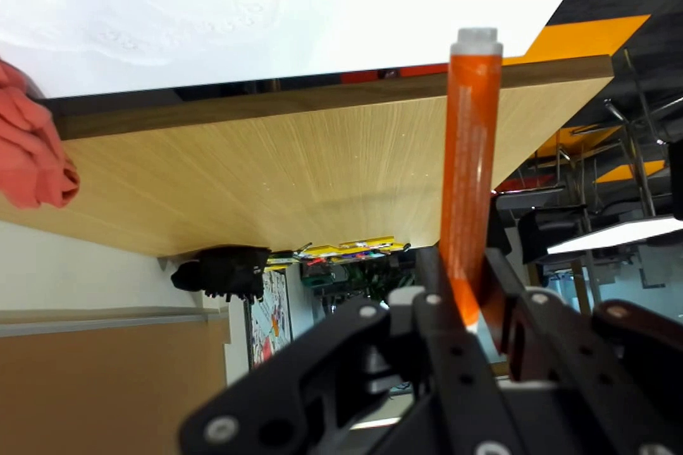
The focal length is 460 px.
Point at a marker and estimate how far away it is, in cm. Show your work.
Location: (472, 152)
Edge pixels: (443, 175), (491, 178)
Size in the image = sqrt((491 - 443)^2 + (178 - 175)^2) = 48 px
Physical size: about 1.5 cm
Depth = focal length * physical size / size in the image = 460 * 1.5 / 48 = 14.4 cm
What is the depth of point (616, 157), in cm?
395.6
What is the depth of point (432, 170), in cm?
84.5
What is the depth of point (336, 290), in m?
5.241
